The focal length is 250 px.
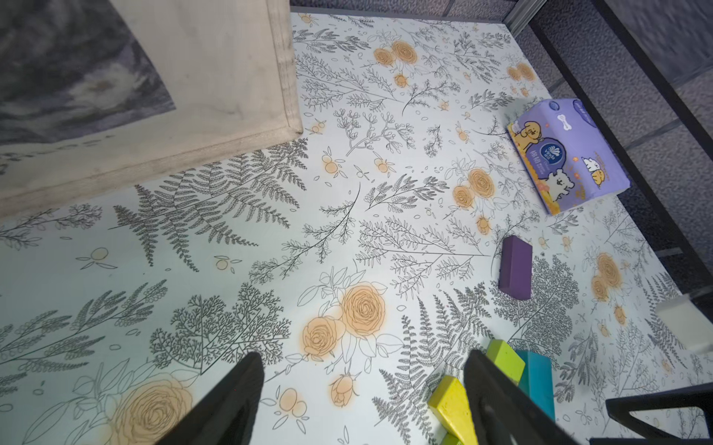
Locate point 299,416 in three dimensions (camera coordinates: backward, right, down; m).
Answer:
(-0.173, -0.042, 0.126)

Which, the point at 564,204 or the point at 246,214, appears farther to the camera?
the point at 564,204

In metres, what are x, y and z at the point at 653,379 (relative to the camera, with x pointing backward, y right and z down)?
(-0.302, 0.355, 0.179)

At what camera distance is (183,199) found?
194 millimetres

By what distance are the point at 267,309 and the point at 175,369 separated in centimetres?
6.2

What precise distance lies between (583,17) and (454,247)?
51.9 centimetres

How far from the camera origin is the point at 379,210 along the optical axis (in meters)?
0.25

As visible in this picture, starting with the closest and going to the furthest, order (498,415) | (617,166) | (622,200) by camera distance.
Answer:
1. (498,415)
2. (617,166)
3. (622,200)

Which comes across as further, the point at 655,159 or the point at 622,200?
the point at 622,200

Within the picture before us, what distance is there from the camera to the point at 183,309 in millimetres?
171

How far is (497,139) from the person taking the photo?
0.36m

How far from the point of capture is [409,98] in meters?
0.32

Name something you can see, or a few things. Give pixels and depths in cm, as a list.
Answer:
- purple tissue pack [566, 153]: 30.9 cm

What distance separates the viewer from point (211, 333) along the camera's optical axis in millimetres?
172

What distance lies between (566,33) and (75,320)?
2.519 feet

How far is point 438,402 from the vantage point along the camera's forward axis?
0.20 m

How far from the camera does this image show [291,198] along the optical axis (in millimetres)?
223

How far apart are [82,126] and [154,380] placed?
13.9 centimetres
